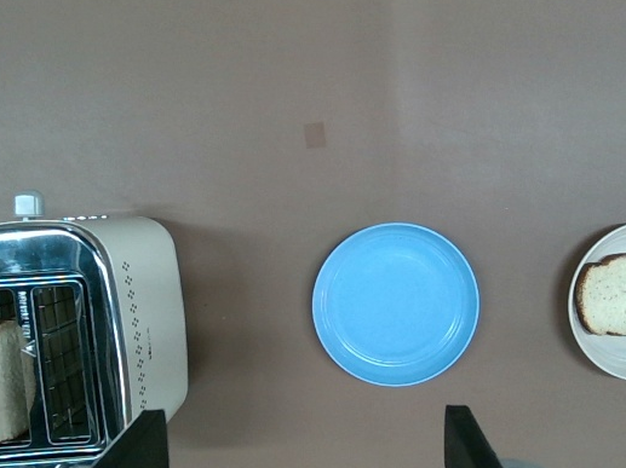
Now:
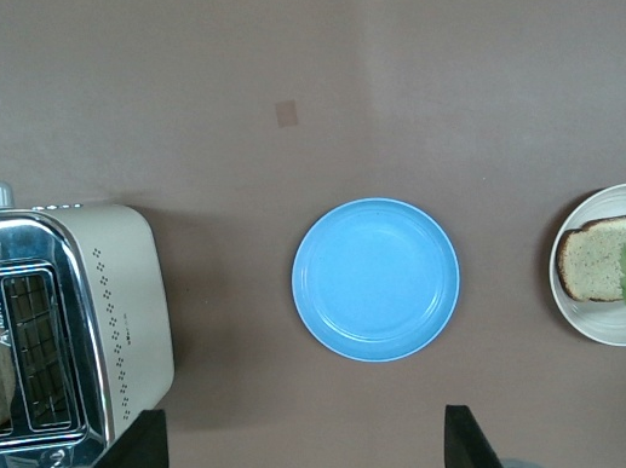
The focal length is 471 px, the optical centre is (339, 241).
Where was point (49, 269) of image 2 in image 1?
[79, 280]
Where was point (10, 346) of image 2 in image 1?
[34, 356]
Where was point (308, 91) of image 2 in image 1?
[337, 114]
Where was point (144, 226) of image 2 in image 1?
[168, 240]
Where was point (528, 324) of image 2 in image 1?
[544, 355]
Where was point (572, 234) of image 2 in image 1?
[592, 267]
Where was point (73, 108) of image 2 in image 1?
[103, 119]
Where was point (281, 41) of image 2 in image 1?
[313, 64]
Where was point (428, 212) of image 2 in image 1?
[449, 239]
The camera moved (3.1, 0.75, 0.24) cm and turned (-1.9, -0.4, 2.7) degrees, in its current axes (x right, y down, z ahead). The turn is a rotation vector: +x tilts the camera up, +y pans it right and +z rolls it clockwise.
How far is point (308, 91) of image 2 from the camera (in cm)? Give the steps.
Same point in image 1: (337, 114)
Lens distortion: small
Corrected for the turn = (337, 114) rotated by (1.9, 0.4, -2.7) degrees = (334, 97)
Parallax in x = 334 - 308 = 26 px
Pixels from centre = 334 - 339 = -5 px
Depth = (focal length * move right - pixels from centre * move ahead) / parallax = (471 * 3.1 - (-5) * 0.24) / 26 = (1460.1 - (-1.2)) / 26 = 1461.3 / 26 = 56.2 cm
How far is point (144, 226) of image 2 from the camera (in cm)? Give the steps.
Same point in image 1: (168, 240)
Lens distortion: small
Corrected for the turn = (168, 240) rotated by (1.9, 0.4, -2.7) degrees = (171, 232)
Parallax in x = 171 - 144 = 27 px
Pixels from centre = 171 - 339 = -168 px
Depth = (focal length * move right - pixels from centre * move ahead) / parallax = (471 * 3.1 - (-168) * 0.24) / 27 = (1460.1 - (-40.32)) / 27 = 1500.42 / 27 = 55.6 cm
